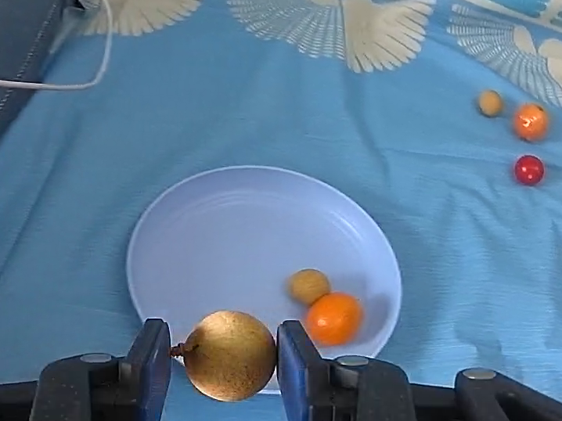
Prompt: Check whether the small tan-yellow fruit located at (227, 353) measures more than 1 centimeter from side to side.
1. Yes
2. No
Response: 1.

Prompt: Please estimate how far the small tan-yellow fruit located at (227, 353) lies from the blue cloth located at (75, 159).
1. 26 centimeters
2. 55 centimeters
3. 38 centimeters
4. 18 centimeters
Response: 3.

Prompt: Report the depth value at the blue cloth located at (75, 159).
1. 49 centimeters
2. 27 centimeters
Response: 1.

